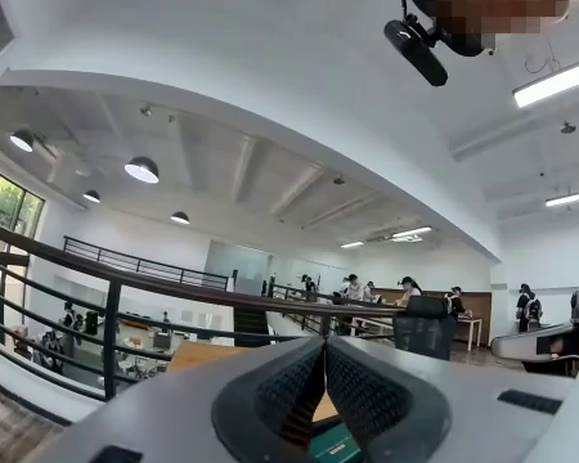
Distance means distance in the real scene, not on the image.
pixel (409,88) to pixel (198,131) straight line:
12.7 ft
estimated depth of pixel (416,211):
6.5 ft
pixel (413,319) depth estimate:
3.9 ft
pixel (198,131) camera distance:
12.4 ft
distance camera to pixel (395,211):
15.5 ft
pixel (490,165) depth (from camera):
7.5 ft
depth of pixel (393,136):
6.1 ft
